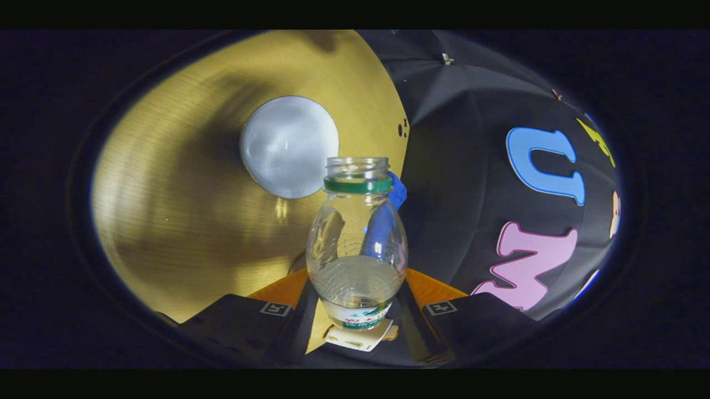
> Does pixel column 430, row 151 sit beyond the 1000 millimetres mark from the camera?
no
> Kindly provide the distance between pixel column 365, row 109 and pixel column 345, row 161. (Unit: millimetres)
roughly 271 millimetres
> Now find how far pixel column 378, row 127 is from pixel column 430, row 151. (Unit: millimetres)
roughly 273 millimetres
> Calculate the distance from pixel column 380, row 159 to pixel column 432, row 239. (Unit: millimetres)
roughly 450 millimetres
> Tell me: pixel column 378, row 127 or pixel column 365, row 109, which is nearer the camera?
pixel column 365, row 109
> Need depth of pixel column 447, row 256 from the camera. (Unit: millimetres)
roughly 422 millimetres
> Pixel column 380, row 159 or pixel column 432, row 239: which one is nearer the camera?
pixel column 380, row 159
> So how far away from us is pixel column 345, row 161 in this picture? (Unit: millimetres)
roughly 86 millimetres
